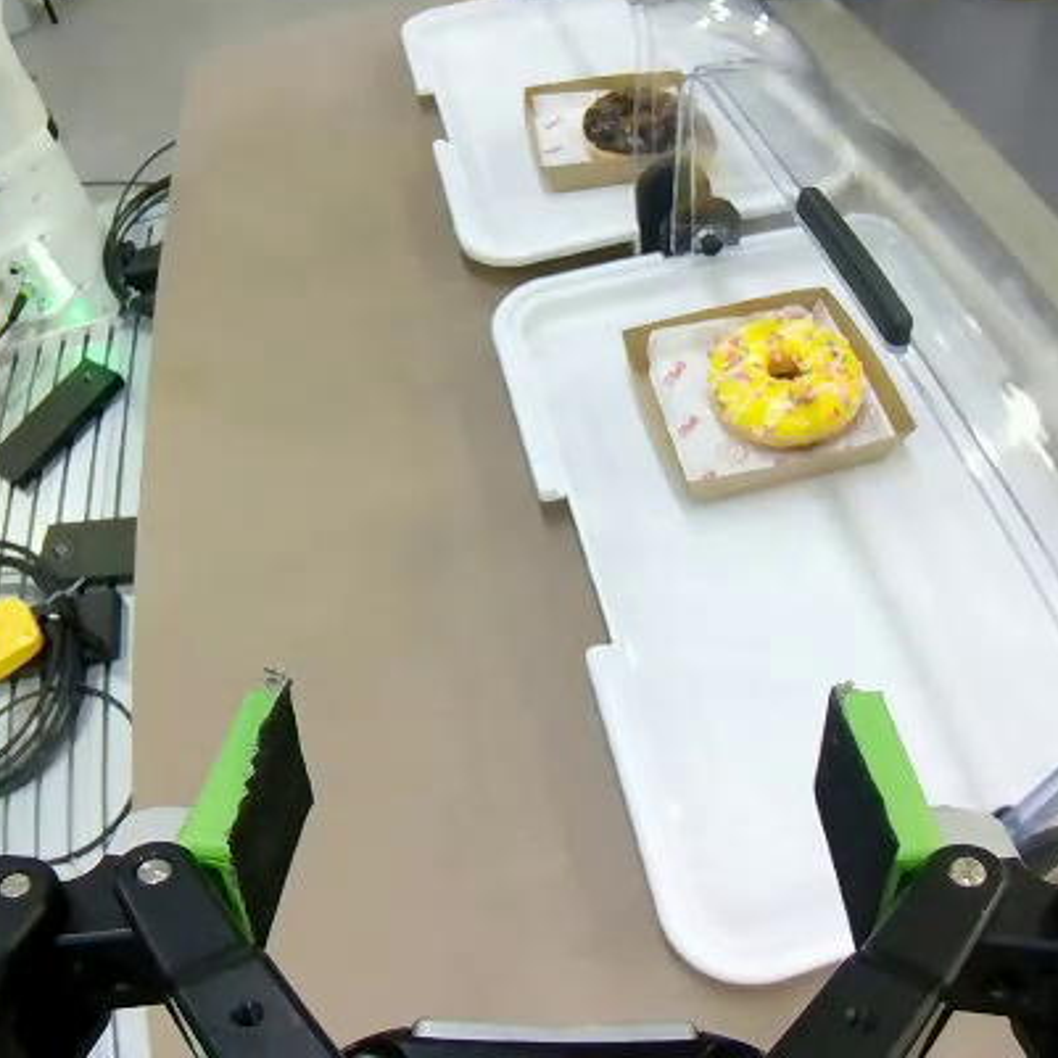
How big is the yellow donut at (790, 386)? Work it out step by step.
True size ≈ 9.3 cm
Edges: (711, 381), (864, 381)
Size in pixels = 864 - 711 = 153 px
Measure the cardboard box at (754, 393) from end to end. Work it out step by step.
True size ≈ 15.1 cm
Edges: (647, 420), (881, 363)
Size in pixels = sqrt((881 - 647)^2 + (420 - 363)^2) = 241 px
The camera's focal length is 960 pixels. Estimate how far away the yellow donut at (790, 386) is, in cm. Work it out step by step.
Distance = focal length * true size / size in pixels = 960 * 9.3 / 153 = 58.4 cm
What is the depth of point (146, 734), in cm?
49.7
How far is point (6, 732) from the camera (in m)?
0.657
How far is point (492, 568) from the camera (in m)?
0.542
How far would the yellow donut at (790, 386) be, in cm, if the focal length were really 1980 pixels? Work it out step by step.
Distance = focal length * true size / size in pixels = 1980 * 9.3 / 153 = 120.4 cm
